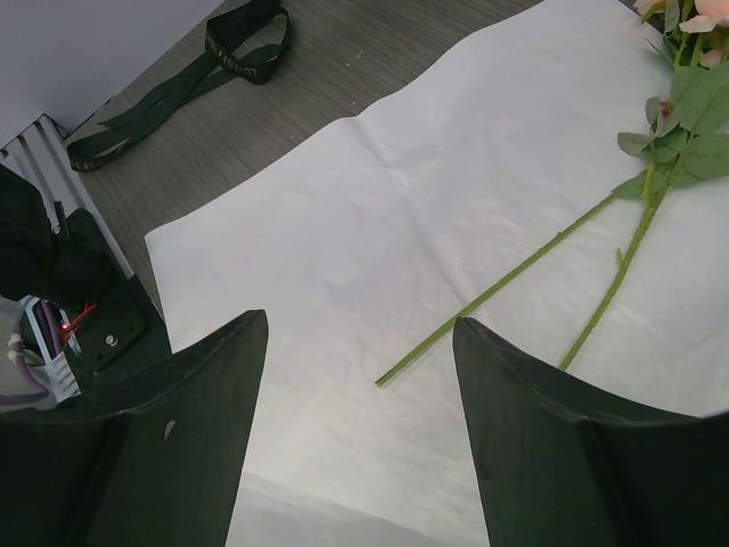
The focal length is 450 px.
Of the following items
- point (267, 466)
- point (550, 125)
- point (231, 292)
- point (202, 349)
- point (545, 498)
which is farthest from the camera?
point (231, 292)

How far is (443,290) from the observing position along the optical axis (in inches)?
13.97

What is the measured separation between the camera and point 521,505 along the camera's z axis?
87mm

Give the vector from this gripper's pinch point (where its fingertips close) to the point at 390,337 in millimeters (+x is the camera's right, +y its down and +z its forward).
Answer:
(22, 33, 204)

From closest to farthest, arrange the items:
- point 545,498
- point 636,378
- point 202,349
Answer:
1. point 545,498
2. point 202,349
3. point 636,378

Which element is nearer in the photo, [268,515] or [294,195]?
[268,515]

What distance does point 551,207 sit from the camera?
353 millimetres

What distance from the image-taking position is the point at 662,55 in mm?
373

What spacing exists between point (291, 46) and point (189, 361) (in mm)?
507

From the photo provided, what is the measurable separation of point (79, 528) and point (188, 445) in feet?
0.089

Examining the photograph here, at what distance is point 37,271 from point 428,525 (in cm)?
37.8

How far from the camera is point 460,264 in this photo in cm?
35.8

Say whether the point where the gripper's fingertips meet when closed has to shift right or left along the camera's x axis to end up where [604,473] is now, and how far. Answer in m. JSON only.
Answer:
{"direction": "right", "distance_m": 0.034}

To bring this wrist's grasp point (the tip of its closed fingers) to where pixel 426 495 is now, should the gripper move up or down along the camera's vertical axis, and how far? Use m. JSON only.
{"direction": "down", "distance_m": 0.135}

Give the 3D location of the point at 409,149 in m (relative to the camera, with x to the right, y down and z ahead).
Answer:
(0.040, -0.114, 0.413)

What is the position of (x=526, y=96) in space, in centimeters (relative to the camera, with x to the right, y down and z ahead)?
(14.4, -15.8, 39.7)

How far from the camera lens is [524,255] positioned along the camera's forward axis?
34.6 centimetres

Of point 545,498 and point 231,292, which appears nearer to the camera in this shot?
point 545,498

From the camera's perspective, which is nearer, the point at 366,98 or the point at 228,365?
the point at 228,365

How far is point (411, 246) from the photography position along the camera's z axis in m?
0.376

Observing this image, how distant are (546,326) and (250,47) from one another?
467 mm

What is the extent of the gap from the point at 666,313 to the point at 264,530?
32.4cm

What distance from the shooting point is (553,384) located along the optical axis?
88 millimetres

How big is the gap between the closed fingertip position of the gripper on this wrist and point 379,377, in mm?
203

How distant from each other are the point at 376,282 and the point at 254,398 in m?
0.241

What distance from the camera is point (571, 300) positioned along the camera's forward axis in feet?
1.063

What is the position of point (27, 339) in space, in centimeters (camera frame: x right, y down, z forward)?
(-36.1, 7.1, 47.1)
